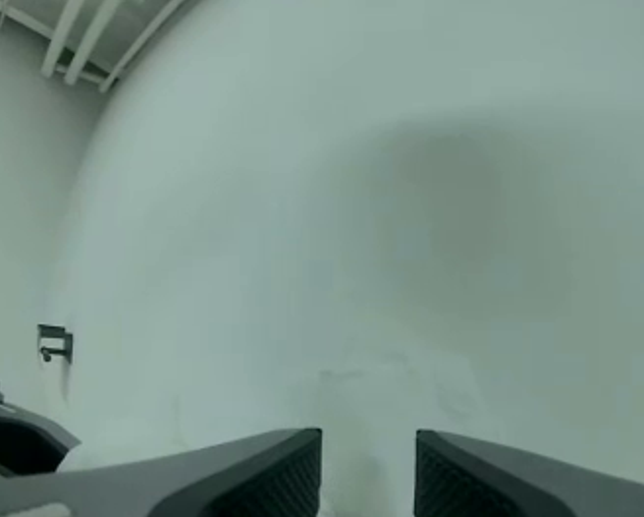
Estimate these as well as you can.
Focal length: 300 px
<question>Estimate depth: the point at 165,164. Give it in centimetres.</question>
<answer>57.3</answer>
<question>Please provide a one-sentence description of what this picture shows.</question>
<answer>The picture shows the two dark jaws of a gripper in front of a large, plain pale wall, with a small fixture on the left and pale beams or pipes overhead in the upper left corner.</answer>
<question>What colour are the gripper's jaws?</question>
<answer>The gripper's jaws are dark grey.</answer>
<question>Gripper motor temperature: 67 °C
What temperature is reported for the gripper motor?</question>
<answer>67 °C</answer>
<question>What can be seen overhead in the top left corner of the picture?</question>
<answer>Several pale beams or pipes can be seen there.</answer>
